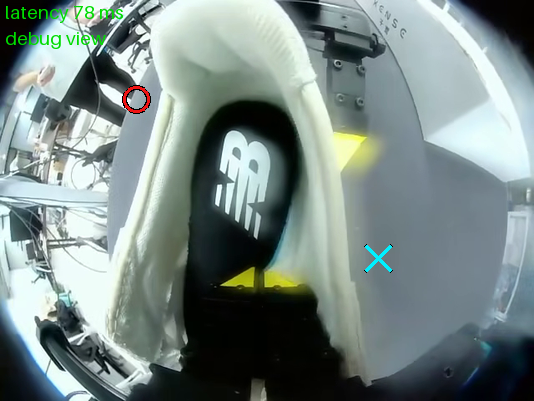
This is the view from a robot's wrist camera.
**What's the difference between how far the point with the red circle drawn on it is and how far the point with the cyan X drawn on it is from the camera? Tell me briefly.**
Roughly 6.2 cm farther from the camera.

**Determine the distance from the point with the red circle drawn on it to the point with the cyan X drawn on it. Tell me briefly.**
Looks like 34.1 cm.

